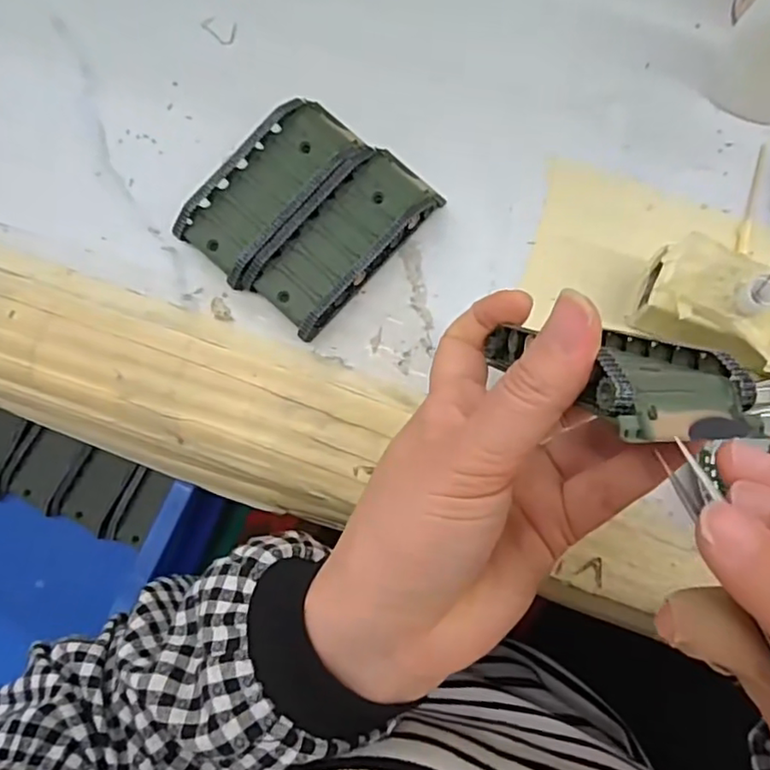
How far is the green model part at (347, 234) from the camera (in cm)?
29.6
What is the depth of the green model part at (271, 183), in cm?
30.2
